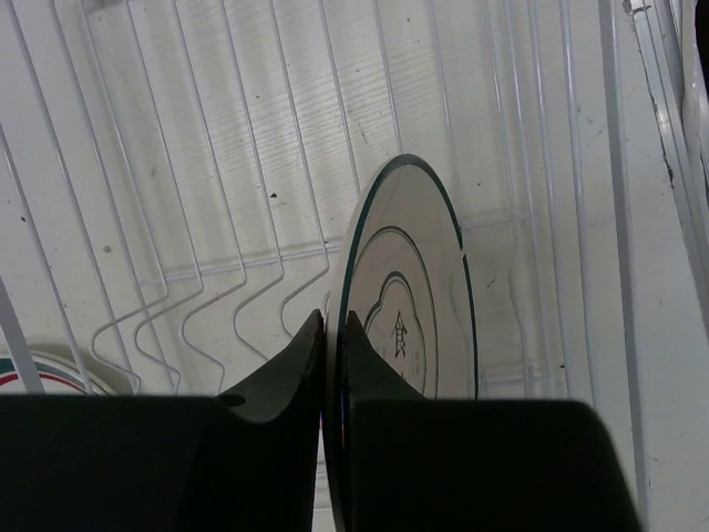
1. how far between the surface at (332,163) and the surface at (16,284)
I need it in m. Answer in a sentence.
A straight line from the surface at (332,163) to the surface at (16,284) would be 0.284 metres long.
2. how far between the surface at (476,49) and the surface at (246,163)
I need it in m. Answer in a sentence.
A straight line from the surface at (476,49) to the surface at (246,163) would be 0.168 metres long.
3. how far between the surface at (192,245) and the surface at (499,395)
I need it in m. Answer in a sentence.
A straight line from the surface at (192,245) to the surface at (499,395) would be 0.254 metres long.
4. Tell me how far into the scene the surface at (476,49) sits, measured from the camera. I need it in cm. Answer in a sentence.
The distance between the lens and the surface at (476,49) is 26.7 centimetres.
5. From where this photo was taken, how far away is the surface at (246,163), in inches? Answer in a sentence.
The distance between the lens and the surface at (246,163) is 12.0 inches.
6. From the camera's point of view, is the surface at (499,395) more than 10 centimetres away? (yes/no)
yes
